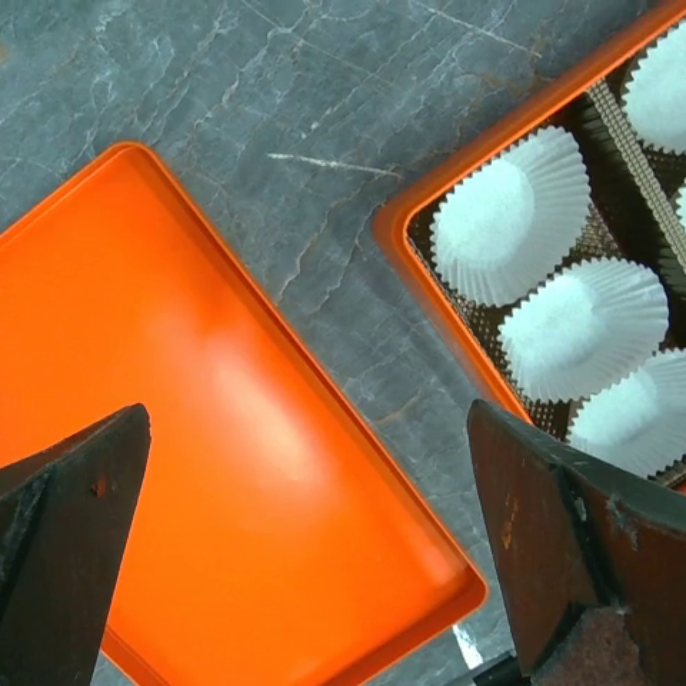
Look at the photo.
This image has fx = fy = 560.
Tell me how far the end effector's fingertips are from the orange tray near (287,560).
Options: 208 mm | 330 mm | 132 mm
208 mm
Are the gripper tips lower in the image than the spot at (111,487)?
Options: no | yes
no
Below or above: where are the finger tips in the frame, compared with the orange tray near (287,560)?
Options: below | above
above
